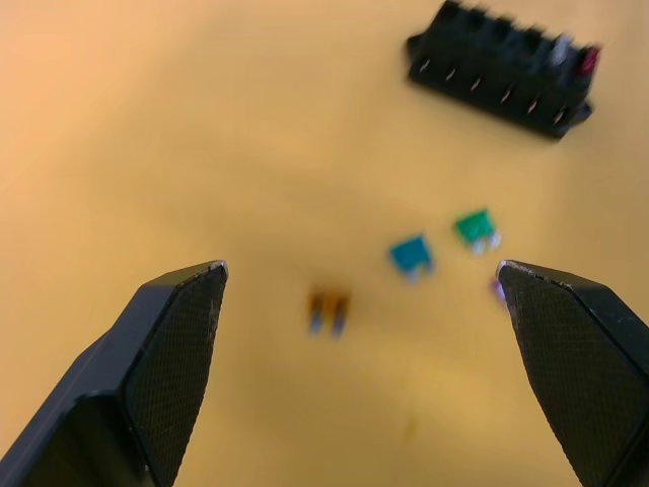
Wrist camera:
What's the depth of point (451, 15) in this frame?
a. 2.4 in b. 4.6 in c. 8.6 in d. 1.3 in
c

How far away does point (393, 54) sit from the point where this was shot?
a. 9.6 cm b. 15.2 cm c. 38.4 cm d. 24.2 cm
d

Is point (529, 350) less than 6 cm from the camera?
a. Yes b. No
b

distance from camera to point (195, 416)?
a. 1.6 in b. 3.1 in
b

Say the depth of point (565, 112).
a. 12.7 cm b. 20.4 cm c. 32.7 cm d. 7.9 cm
b

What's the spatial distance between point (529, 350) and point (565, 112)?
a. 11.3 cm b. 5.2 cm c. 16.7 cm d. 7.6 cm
c

